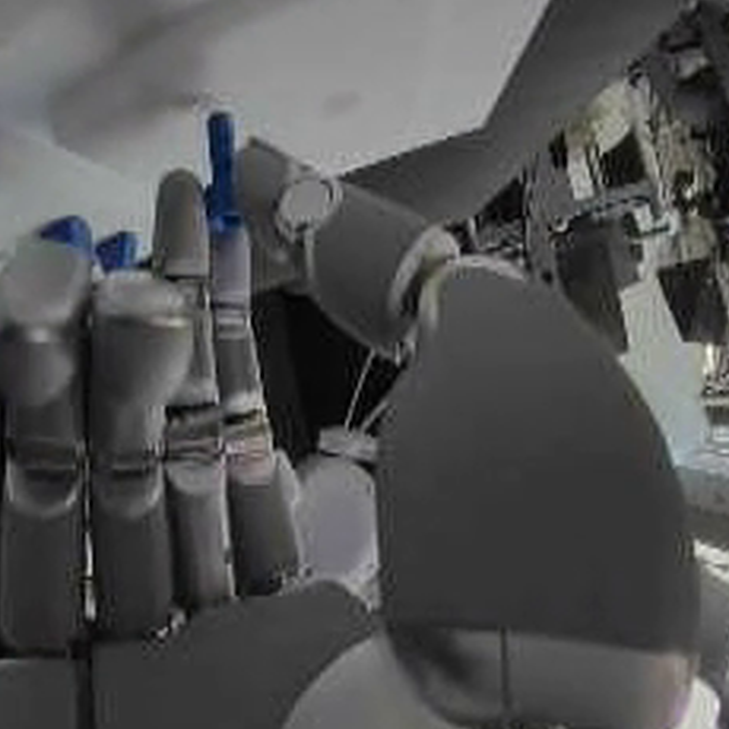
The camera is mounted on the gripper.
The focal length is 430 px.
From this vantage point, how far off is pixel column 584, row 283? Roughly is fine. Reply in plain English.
Pixel column 584, row 283 appears at a camera distance of 129 cm.

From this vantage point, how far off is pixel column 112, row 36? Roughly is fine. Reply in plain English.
Pixel column 112, row 36 appears at a camera distance of 8 cm.

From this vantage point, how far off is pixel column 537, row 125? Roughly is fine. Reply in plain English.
Pixel column 537, row 125 appears at a camera distance of 28 cm.

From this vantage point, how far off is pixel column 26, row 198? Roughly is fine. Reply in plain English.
Pixel column 26, row 198 appears at a camera distance of 12 cm.

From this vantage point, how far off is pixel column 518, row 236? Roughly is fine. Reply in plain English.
Pixel column 518, row 236 appears at a camera distance of 120 cm.

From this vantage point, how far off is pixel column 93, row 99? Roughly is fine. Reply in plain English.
Pixel column 93, row 99 appears at a camera distance of 9 cm.

